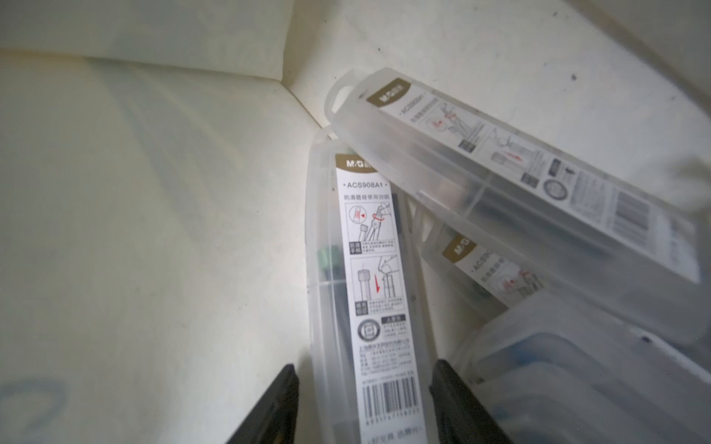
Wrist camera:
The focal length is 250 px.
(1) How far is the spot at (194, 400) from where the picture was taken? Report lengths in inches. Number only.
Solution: 3.8
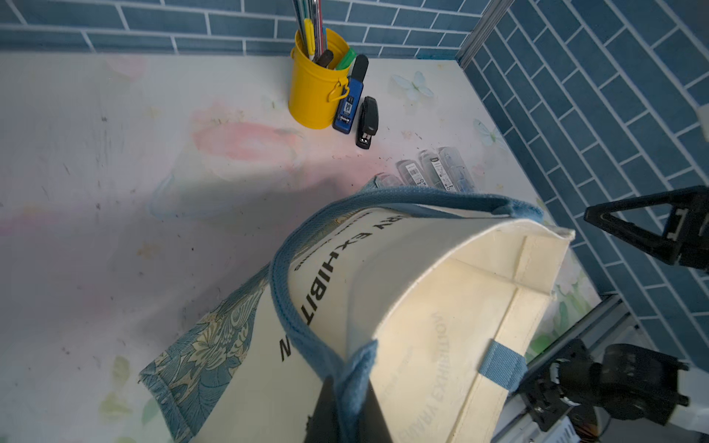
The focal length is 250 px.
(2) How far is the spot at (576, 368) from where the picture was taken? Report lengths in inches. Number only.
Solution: 15.9
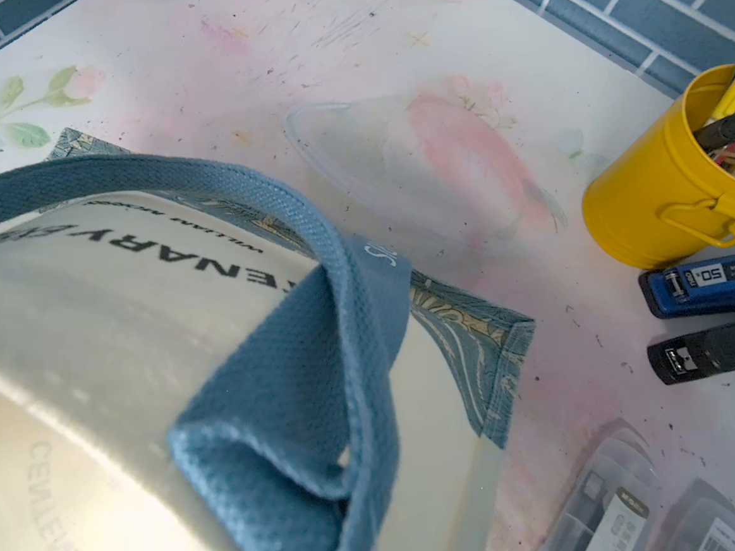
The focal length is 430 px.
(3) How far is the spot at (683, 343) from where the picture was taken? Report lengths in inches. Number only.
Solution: 14.8
